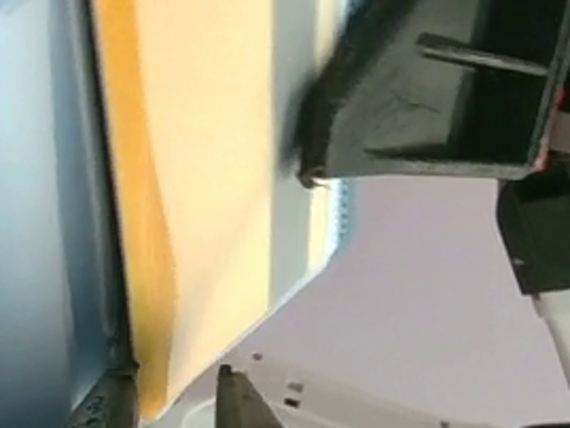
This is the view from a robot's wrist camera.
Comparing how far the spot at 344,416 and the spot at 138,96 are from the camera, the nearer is the spot at 138,96.
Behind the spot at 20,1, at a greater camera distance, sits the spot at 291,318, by 71.6 centimeters.
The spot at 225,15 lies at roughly 12.5 centimeters from the camera.
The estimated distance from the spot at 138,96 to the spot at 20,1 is 2.4 centimeters.
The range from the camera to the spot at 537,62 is 20.7 centimeters.
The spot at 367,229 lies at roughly 76.6 centimeters from the camera.
